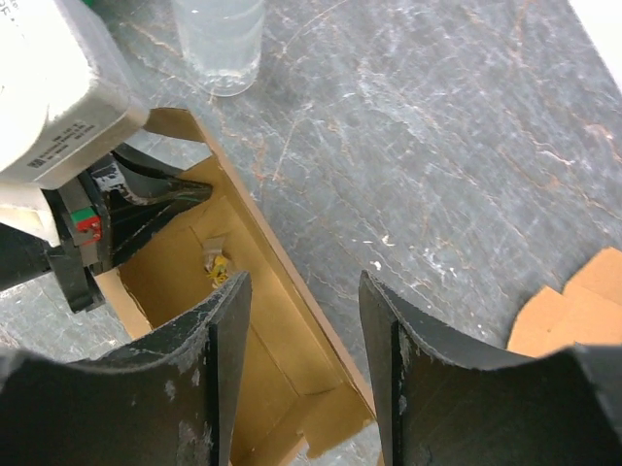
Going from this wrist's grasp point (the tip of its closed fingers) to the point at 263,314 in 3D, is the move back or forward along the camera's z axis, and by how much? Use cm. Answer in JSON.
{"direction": "forward", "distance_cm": 15.8}

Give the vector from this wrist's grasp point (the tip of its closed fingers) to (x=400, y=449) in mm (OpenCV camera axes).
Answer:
(23, 31, -64)

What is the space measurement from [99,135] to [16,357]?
91 millimetres

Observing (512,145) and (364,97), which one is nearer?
(364,97)

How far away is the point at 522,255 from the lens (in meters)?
0.379

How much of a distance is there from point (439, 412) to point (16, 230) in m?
0.156

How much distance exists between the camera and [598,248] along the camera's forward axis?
397 millimetres

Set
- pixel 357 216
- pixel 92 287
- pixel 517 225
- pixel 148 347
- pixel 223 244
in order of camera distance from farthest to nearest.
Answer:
pixel 517 225
pixel 357 216
pixel 223 244
pixel 92 287
pixel 148 347

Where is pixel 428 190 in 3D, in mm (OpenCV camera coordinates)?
(115, -42, 368)

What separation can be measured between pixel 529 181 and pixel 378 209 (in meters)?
0.169

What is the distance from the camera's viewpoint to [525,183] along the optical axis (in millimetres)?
388

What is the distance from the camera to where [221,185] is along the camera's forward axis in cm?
27.1

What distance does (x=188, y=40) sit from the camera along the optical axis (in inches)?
10.80

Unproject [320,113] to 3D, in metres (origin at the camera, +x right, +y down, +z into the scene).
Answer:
(0.010, -0.113, 0.356)

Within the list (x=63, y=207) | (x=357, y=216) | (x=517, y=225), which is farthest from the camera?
(x=517, y=225)

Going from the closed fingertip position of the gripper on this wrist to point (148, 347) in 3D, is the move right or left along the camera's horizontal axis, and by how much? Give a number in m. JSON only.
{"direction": "left", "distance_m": 0.031}

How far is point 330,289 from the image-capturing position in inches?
13.41

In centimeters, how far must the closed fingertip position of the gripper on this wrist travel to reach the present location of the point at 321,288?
19.3

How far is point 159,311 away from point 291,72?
242 mm

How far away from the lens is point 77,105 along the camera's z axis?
0.303 ft

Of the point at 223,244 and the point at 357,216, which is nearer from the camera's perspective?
the point at 223,244

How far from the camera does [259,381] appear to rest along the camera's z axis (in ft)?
0.997

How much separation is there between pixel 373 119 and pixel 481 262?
0.174m

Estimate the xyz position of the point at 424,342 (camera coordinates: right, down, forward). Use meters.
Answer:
(0.024, 0.023, 0.081)

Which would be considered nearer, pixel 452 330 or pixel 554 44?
pixel 452 330

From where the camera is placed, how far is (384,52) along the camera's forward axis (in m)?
0.374

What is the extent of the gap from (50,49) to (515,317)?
0.407 meters
